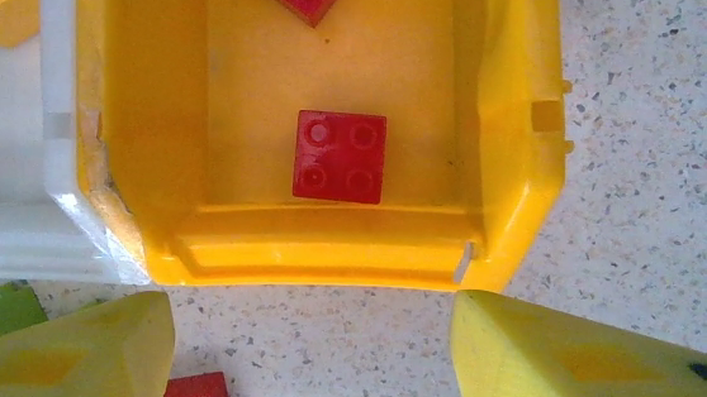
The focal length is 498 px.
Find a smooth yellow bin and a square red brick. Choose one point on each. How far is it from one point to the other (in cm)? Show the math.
Smooth yellow bin: at (504, 78), depth ≈ 12.4 cm
Square red brick: at (339, 155), depth ≈ 17.6 cm
Gap in the image plane ≈ 4.4 cm
Depth gap = 17.6 - 12.4 = 5.2 cm
Distance = sqrt(gap in the image plane^2 + depth gap^2) = sqrt(4.4^2 + 5.2^2) = 6.8 cm
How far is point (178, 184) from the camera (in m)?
0.170
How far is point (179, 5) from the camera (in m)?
0.176
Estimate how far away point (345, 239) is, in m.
0.154
